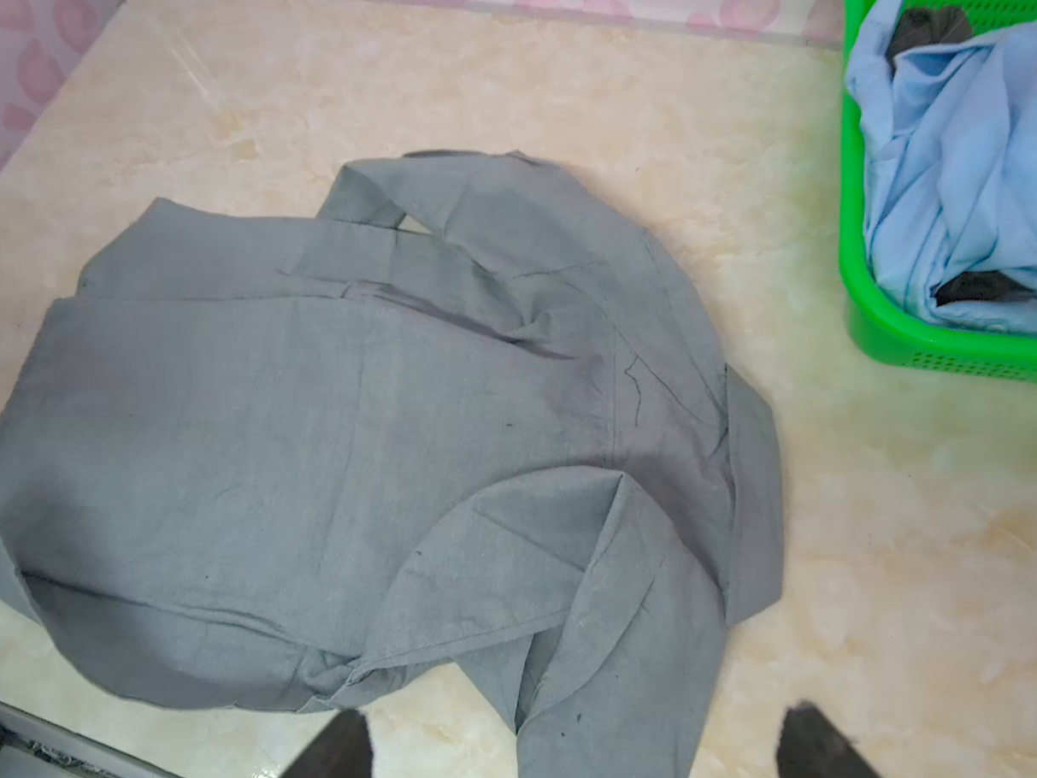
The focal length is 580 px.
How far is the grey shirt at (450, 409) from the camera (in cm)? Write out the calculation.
Real size ~ 42.3 cm
Endpoints: (303, 710), (566, 174)
Size in the image = sqrt((566 - 303)**2 + (710 - 174)**2) = 597 px
Distance from the camera = focal length * real size / size in the image = 580 * 42.3 / 597 = 41.1 cm
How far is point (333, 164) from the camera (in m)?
0.569
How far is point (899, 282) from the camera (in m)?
0.362
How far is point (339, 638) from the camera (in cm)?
40.4
